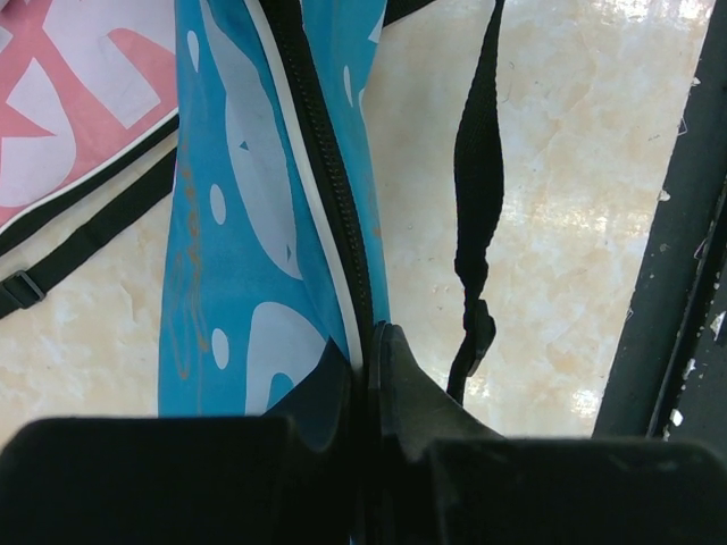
what is the distance from camera to the point at [704, 44] minus the distance to the blue cover @ [247, 227]
Measure in centimetres. Digits only.

5.4

what is the distance from camera to the point at [118, 35] minus the distance to the point at [399, 400]
Measure in centimetres. Digits only.

17.1

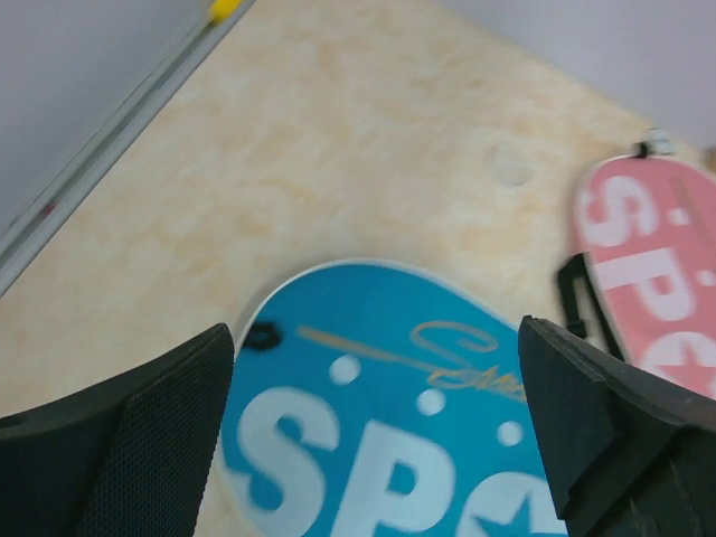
what is the distance from camera to the point at [285, 169] minus the distance to the point at [167, 512]
Measure in centimetres. Digits only.

37.6

